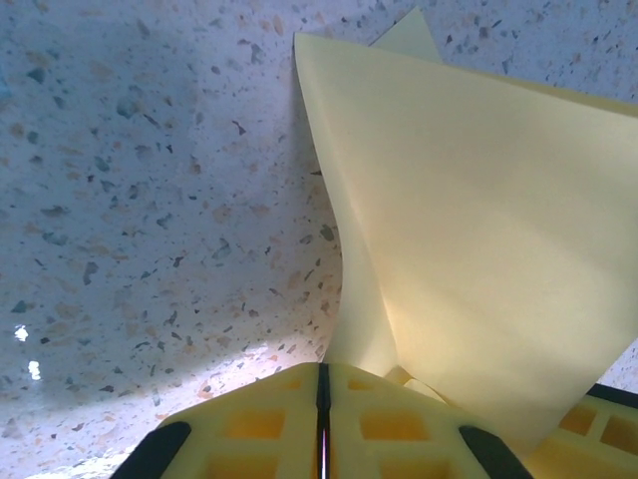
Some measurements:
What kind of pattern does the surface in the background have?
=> It is pale and scattered with small grey, brown and tan speckles.
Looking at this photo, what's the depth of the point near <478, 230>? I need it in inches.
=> Approximately 4 inches
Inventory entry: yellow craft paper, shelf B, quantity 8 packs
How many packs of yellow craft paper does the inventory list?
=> 8 packs
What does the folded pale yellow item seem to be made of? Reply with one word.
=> Paper
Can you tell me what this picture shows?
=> A yellow gripper is next to a folded piece of pale yellow paper on a speckled surface.
